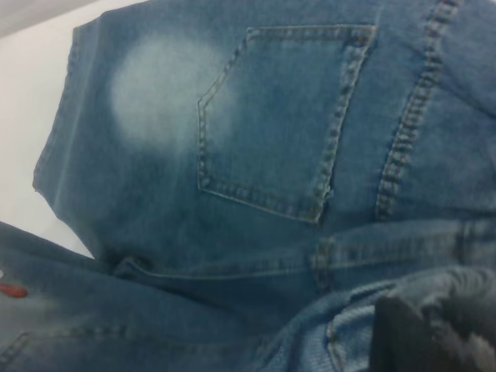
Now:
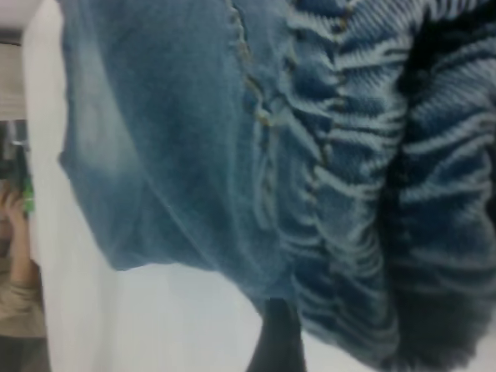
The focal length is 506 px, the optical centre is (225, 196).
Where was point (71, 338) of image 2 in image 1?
out of view
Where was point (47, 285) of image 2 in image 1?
out of view
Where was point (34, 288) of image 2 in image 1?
out of view
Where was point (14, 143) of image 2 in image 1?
out of view
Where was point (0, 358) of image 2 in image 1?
out of view
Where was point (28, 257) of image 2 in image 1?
out of view
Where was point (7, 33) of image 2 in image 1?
out of view
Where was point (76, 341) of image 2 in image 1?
out of view
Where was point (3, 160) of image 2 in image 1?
out of view
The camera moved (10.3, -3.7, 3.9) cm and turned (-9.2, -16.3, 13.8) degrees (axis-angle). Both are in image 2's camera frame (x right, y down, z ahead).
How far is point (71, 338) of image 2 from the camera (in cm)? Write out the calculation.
In image 1: out of view, so can't triangulate
Depth by eye ≈ 72.6 cm
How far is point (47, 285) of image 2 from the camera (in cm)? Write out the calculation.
In image 1: out of view, so can't triangulate
Depth by eye ≈ 84.9 cm
